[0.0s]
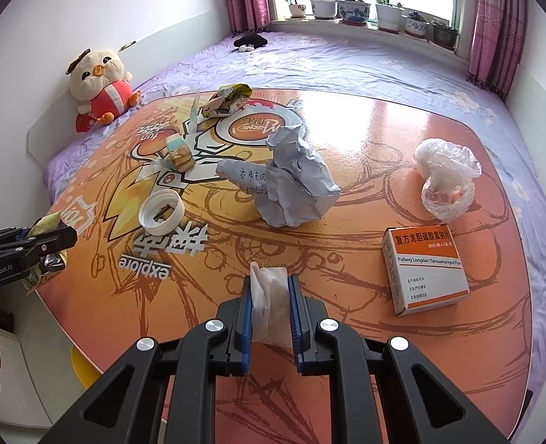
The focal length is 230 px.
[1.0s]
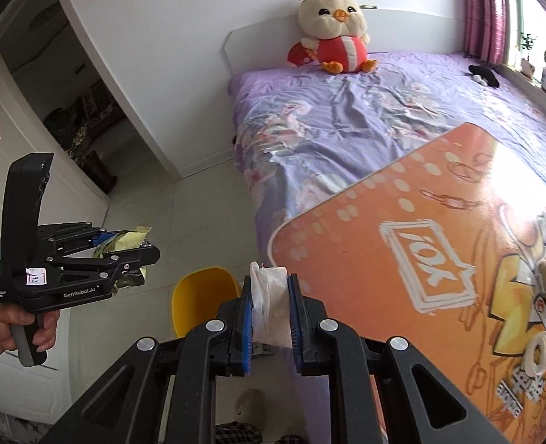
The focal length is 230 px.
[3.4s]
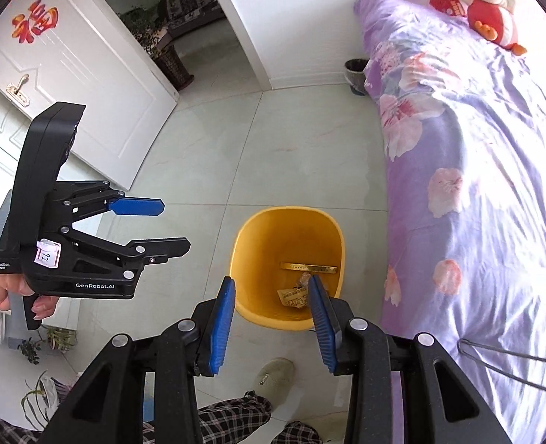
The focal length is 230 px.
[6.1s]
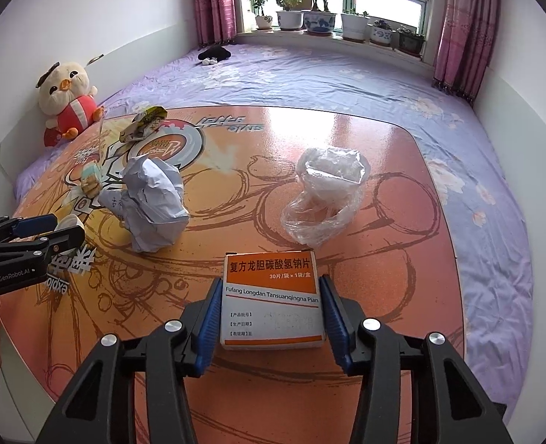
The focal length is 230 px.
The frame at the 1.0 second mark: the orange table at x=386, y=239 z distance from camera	16.5 centimeters.
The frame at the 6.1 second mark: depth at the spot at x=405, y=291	12.0 centimeters.
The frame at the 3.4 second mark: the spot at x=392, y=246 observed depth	32.6 centimeters.
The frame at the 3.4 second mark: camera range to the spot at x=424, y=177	28.8 centimeters.
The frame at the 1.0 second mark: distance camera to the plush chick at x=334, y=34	71.5 centimeters.
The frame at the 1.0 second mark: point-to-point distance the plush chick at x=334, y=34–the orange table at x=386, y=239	100.4 centimeters.
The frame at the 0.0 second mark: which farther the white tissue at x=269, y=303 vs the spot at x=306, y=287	The spot at x=306, y=287.
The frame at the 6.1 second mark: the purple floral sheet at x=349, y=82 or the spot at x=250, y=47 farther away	The spot at x=250, y=47.
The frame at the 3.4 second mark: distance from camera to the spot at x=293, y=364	63.5 centimeters.
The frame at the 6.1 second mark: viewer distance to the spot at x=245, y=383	9.4 centimeters.
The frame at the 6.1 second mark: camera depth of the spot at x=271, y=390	9.2 centimeters.
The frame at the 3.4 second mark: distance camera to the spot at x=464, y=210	22.1 centimeters.
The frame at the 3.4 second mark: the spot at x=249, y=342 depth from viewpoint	70.7 centimeters.
